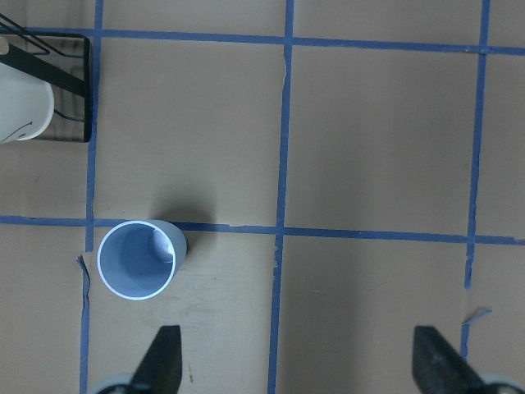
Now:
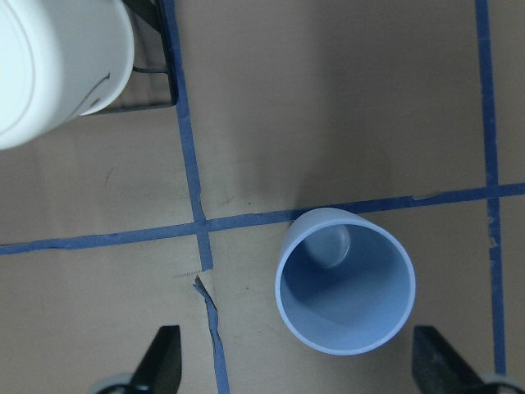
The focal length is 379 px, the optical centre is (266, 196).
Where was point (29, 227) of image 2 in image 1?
out of view
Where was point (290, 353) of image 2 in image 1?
[134, 316]
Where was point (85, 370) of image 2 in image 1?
out of view
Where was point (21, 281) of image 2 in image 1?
out of view
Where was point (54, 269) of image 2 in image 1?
out of view
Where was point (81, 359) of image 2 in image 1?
out of view
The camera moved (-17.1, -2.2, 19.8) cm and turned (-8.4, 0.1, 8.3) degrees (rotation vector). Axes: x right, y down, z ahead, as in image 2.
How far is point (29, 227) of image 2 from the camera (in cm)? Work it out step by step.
Match in image 1: out of view, so can't triangulate
Depth by eye ≈ 28.7 cm
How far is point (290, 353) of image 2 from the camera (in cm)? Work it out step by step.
Match in image 1: (134, 316)
Lens distortion: small
Without the rotation = (134, 316) rotated by (8.4, -0.1, -8.3) degrees = (152, 274)
Shift in x = 152 − 290 = -138 px
Pixels from centre = 152 − 266 = -114 px
Depth = (focal length × move right − pixels from centre × move ahead) ÷ shift = (379 × (-17.1) − (-114) × 19.8) ÷ (-138) = (-6480.9 − (-2257.2)) ÷ (-138) = -4223.7 ÷ (-138) = 30.6 cm
